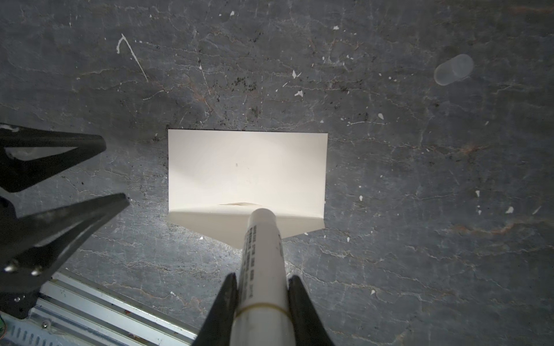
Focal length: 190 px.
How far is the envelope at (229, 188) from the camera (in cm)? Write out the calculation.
Real span ≈ 21.9 cm
Edge pixels: (168, 187), (324, 192)
Span in pixels = sqrt((324 - 168)^2 + (192 - 187)^2) = 156 px
Distance from the camera = focal length * real span / span in pixels = 190 * 21.9 / 156 = 26.7 cm
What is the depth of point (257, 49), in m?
0.259
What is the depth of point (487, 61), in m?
0.247
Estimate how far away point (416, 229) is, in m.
0.264
